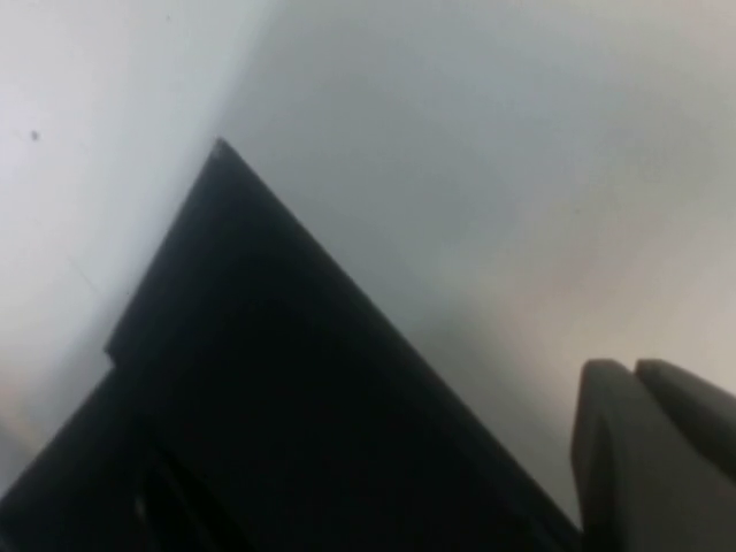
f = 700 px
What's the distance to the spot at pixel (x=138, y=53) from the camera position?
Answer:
249 mm.
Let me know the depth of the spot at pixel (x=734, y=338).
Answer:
177 mm.
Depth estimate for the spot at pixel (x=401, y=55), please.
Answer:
211 mm.
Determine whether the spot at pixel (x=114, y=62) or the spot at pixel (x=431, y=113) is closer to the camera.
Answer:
The spot at pixel (x=431, y=113).
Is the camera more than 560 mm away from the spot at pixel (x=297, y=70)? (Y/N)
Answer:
N.
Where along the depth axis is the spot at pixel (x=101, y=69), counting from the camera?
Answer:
252 mm.
